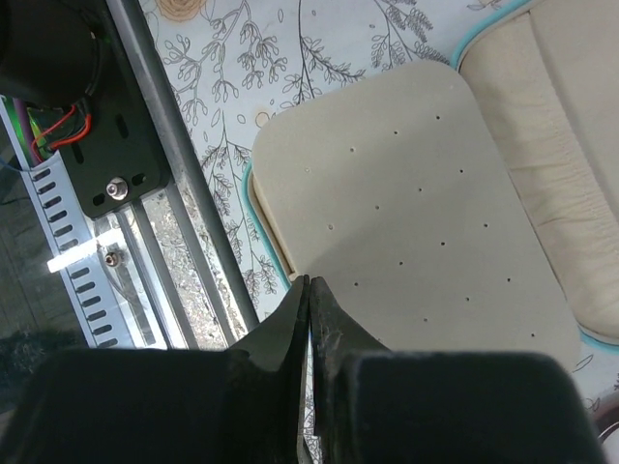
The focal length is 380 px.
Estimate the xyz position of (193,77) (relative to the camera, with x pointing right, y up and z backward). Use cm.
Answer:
(-7.3, 9.8, -23.2)

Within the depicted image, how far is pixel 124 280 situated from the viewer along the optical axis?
0.261 m

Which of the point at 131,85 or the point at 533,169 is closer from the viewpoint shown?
the point at 533,169

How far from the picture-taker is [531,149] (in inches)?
6.49

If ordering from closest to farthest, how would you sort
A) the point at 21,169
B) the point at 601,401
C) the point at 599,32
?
the point at 599,32 < the point at 601,401 < the point at 21,169

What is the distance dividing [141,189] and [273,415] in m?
0.224

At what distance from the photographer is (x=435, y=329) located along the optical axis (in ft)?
0.512

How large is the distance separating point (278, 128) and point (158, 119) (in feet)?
0.403

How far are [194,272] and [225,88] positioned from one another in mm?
117

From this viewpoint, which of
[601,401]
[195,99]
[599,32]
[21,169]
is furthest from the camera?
[21,169]

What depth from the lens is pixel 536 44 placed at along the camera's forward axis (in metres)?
0.160

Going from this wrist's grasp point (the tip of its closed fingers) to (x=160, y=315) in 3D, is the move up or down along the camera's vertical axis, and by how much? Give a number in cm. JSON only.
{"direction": "down", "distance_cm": 3.6}

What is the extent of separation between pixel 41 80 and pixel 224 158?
0.355 ft

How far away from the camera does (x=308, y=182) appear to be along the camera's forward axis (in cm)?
15.7

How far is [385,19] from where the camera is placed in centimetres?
19.9

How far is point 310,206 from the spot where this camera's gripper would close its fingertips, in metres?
0.032

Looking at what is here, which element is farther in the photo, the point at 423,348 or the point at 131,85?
the point at 131,85

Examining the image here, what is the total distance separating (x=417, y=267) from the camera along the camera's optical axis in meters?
0.157

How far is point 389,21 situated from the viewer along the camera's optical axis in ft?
0.651

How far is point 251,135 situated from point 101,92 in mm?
105

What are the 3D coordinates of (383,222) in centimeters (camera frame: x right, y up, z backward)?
(2.9, 0.6, -15.7)

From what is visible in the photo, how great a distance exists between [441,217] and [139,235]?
19.7cm

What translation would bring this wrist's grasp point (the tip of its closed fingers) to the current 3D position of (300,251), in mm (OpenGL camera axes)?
(-4, 12, -5)

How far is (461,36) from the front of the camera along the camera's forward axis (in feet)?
0.624

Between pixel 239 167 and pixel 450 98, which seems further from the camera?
pixel 239 167

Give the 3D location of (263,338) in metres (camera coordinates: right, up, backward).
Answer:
(-0.011, -0.023, -0.085)

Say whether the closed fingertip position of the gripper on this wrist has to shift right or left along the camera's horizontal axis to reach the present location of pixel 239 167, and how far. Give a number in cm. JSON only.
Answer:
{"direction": "left", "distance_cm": 4.4}
